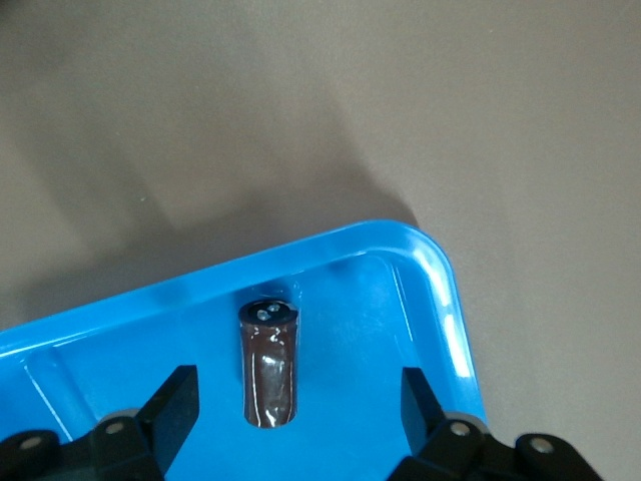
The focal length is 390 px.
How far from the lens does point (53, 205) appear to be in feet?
0.635

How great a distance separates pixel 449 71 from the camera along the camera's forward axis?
6.94 inches

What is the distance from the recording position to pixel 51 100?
0.585 ft

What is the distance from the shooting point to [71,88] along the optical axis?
6.96 inches

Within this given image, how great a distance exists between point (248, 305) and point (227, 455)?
0.363 ft

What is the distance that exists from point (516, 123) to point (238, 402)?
0.212 metres

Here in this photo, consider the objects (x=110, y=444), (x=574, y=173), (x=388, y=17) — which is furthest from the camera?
(x=574, y=173)

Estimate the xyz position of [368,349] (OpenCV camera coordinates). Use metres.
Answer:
(0.025, 0.059, 0.218)

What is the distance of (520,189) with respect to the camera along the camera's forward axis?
19.3 cm

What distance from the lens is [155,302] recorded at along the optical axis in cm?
17.4

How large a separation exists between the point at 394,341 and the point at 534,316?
79 mm

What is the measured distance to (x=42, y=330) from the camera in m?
0.178

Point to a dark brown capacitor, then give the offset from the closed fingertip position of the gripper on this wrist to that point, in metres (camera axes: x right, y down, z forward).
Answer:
(270, 366), offset (-0.015, -0.003, 0.025)

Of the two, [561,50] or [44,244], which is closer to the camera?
[561,50]

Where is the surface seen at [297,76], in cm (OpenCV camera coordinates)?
(-1.2, -7.7, 17.6)

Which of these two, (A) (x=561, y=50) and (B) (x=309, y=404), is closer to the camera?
(A) (x=561, y=50)

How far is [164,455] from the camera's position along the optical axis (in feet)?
0.399

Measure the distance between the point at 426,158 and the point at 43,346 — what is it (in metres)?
0.202
